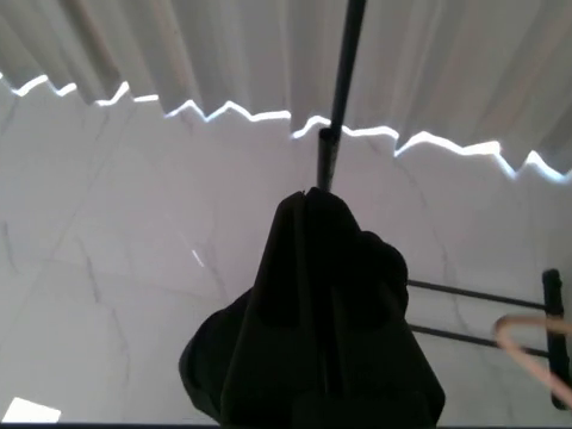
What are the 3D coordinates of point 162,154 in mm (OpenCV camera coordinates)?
(-473, -231, 1471)

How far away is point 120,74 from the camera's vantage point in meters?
1.491

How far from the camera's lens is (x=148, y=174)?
1.430m

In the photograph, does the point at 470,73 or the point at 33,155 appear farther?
the point at 33,155

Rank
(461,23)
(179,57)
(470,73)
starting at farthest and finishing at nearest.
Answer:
(179,57) → (470,73) → (461,23)

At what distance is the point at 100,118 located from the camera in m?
1.549

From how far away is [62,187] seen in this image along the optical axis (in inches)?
55.42

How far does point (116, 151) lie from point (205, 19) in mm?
624

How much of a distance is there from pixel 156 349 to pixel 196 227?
1.366ft

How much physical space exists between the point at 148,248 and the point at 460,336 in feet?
3.360

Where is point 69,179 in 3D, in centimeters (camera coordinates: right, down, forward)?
(-81.3, -13.3, 142.3)

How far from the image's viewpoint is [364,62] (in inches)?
47.15

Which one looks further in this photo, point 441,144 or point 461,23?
point 441,144

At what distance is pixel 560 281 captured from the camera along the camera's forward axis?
1192 millimetres

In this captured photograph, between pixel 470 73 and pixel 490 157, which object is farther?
pixel 490 157

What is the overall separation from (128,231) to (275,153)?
60.3 cm

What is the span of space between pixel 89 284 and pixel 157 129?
64.8cm

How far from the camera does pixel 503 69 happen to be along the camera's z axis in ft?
3.719

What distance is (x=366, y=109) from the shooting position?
138.1cm

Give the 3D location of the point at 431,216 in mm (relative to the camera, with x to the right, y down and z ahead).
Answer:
(502, 6, 1339)

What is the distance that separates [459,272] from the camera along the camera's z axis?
124.8cm

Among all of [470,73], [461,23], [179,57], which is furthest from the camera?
[179,57]

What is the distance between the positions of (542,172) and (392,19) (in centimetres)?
80.4
